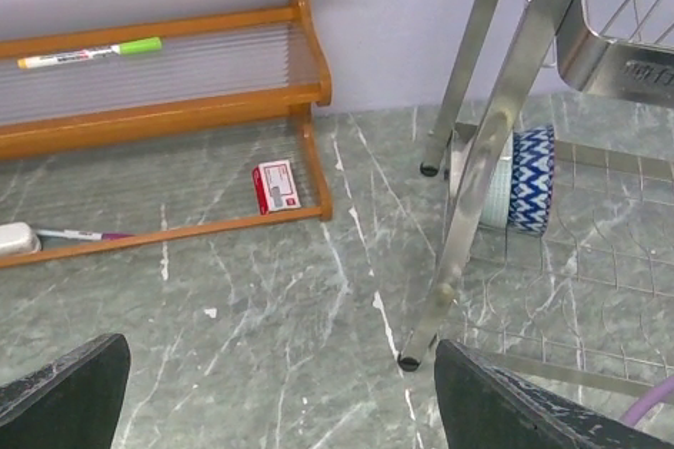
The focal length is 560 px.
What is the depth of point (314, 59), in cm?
54.1
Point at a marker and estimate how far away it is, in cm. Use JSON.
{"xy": [93, 56], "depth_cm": 56.5}
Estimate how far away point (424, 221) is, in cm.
66.0
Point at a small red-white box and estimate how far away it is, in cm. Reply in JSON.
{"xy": [279, 188], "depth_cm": 64.6}
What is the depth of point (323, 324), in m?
0.589
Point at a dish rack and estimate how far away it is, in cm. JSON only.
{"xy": [514, 90], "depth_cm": 33.7}
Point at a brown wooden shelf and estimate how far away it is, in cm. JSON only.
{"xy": [87, 90], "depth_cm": 62.2}
